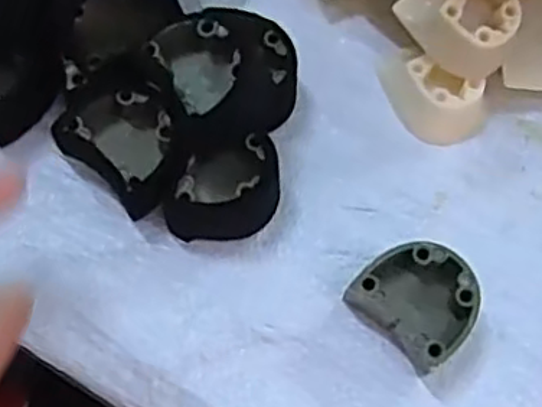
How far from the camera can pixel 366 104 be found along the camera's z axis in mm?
358

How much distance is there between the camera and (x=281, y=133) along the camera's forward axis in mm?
352

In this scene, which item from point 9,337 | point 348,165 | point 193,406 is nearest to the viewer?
point 9,337

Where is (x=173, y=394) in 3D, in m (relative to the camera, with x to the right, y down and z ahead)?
(-0.038, 0.074, 0.306)

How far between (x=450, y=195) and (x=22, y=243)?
0.590 feet

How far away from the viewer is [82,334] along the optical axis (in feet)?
1.015

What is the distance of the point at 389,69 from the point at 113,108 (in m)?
0.126

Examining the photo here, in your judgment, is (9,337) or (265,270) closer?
(9,337)

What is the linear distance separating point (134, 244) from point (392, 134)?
0.122 meters

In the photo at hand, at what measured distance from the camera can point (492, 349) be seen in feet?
1.055

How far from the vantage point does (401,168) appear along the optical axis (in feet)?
1.142

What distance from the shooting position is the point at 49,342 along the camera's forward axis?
0.306 m

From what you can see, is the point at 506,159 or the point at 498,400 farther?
the point at 506,159

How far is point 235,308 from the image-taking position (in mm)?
319

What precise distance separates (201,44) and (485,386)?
175 mm

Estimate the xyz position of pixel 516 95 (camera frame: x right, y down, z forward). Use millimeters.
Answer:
(110, -48, 364)

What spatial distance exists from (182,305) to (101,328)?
33 mm

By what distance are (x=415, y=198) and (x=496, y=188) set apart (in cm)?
3.6

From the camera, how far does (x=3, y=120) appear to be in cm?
32.6

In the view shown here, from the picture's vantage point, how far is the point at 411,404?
31.3 centimetres

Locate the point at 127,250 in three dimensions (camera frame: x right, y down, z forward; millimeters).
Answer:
(-59, 19, 326)

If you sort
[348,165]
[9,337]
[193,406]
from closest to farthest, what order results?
[9,337], [193,406], [348,165]

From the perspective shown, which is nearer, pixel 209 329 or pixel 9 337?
pixel 9 337
